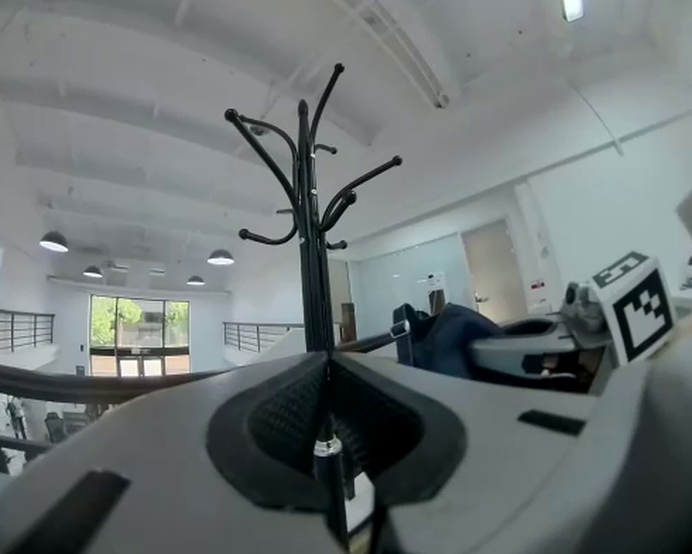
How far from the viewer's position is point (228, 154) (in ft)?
8.72

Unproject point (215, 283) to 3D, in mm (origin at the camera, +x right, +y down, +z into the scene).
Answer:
(-4084, 296, 6022)

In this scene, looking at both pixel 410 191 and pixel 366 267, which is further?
pixel 366 267

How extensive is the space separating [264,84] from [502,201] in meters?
3.83

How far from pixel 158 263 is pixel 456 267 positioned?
737.1cm

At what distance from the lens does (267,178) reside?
345.6 centimetres

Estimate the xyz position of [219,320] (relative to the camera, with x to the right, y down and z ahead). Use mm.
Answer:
(-3934, 1464, 6077)

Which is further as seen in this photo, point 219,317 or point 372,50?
point 219,317

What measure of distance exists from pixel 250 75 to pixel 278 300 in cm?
422.4

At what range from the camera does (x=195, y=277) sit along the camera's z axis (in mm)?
5331

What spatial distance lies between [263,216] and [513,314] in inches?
213.66

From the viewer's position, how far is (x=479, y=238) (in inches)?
148.05

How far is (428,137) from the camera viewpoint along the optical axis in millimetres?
2335

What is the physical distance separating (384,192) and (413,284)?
2363mm

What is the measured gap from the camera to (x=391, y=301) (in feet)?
15.81

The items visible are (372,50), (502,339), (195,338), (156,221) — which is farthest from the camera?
(195,338)

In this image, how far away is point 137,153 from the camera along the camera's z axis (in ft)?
6.79

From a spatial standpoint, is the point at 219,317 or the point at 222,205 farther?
the point at 219,317

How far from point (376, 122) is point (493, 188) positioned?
180.3 cm

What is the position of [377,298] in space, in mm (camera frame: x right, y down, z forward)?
(745, 518, 5039)

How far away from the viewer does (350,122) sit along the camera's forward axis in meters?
2.51

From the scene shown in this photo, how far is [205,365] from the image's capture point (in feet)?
18.06

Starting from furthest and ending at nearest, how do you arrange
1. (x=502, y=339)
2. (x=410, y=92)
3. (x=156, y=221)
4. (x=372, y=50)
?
(x=156, y=221) > (x=410, y=92) > (x=372, y=50) > (x=502, y=339)
